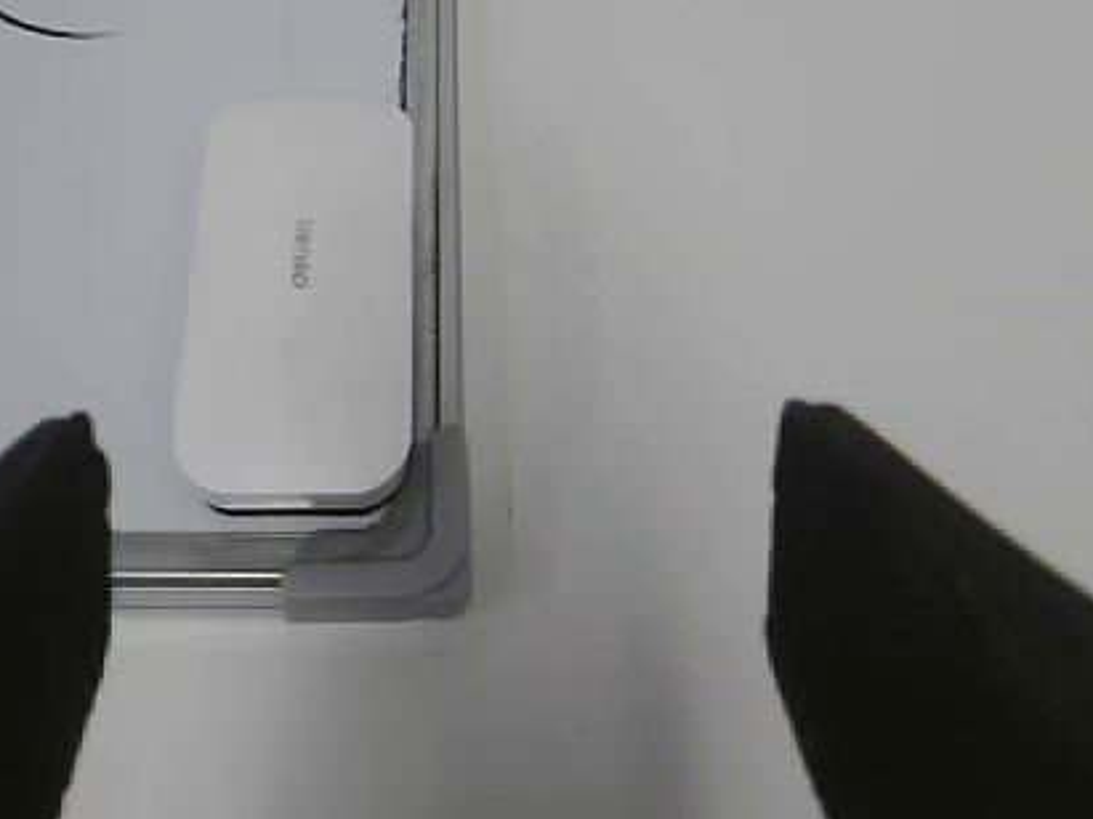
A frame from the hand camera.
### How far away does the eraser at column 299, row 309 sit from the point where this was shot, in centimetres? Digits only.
35.5

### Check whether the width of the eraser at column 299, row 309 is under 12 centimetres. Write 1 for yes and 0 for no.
1

